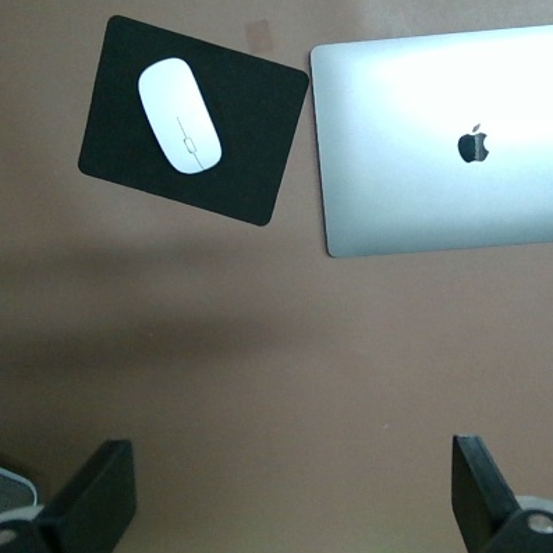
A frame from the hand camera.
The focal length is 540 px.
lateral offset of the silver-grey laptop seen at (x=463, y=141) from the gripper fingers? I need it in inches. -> Right 5.6 in
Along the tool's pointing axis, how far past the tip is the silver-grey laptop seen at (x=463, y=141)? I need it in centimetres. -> 38.4 cm
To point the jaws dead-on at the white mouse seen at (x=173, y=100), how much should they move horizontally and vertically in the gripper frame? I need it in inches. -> Left 5.6 in / up 6.7 in
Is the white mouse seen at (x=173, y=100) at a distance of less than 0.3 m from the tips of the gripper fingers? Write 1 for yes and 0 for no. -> 0
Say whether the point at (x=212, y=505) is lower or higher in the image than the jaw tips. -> Lower
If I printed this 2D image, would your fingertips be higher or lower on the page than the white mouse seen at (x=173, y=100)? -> Lower
